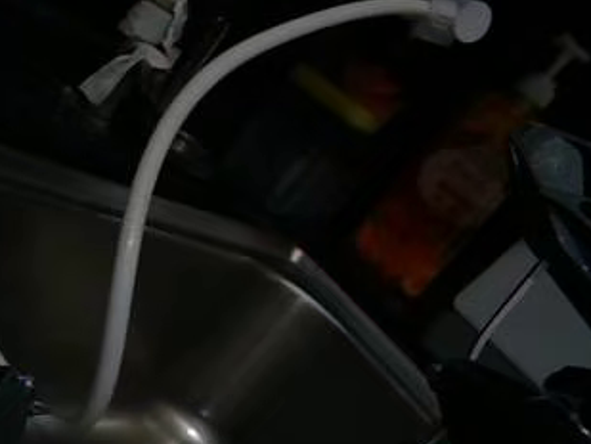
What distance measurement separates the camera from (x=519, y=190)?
0.191 metres

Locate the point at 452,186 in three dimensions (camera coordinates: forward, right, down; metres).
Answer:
(0.729, 0.139, -0.031)

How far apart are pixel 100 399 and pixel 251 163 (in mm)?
362

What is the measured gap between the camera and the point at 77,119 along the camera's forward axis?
20.35 inches

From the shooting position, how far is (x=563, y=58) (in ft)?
2.349

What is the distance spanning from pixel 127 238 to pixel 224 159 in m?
0.337

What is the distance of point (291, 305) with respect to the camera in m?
0.663

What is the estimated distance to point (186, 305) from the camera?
60.6 centimetres

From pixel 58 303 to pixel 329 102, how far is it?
0.291m

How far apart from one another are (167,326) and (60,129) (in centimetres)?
18.6

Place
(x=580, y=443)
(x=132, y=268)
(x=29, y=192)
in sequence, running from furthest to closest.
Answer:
(x=29, y=192)
(x=132, y=268)
(x=580, y=443)

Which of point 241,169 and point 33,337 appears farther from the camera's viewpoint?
point 241,169

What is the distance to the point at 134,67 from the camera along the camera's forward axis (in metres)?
0.506

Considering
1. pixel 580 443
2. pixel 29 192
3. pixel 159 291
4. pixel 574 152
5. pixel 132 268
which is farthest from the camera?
pixel 159 291

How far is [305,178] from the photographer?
0.704m

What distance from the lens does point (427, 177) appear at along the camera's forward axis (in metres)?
0.729

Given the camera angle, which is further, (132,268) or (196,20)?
(196,20)

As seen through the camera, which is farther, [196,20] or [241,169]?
[241,169]

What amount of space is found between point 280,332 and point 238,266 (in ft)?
0.237

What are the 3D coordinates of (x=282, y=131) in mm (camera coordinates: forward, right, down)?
(681, -12, -78)

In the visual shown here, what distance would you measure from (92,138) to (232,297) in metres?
0.189

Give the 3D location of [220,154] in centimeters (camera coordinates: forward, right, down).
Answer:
(68.0, -6.5, -5.9)

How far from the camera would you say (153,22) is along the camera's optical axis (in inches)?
20.01
